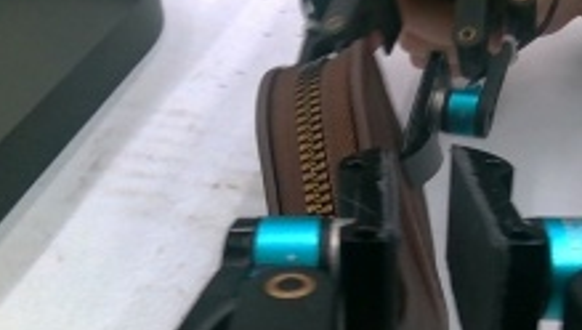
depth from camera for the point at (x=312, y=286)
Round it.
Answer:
That's 7 centimeters.
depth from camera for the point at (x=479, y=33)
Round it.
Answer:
That's 18 centimeters.
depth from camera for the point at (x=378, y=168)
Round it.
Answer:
That's 10 centimeters.
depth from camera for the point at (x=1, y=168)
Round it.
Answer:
That's 24 centimeters.
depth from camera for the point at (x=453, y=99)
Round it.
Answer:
That's 18 centimeters.
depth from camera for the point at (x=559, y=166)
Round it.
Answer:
That's 27 centimeters.
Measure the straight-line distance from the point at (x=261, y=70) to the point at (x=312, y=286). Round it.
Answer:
It's about 26 centimeters.
